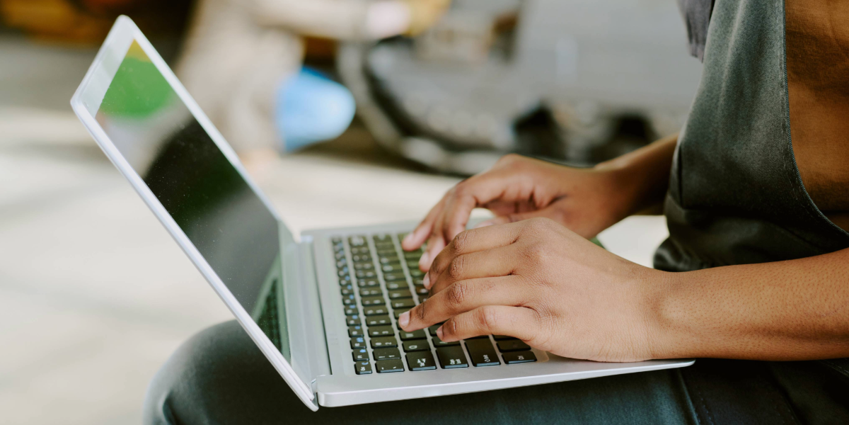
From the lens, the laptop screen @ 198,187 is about 21 inches away.
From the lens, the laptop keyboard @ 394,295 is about 23 inches away.
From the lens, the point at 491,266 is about 19 inches away.
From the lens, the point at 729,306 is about 19 inches away.
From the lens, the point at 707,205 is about 22 inches away.
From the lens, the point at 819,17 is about 19 inches away.
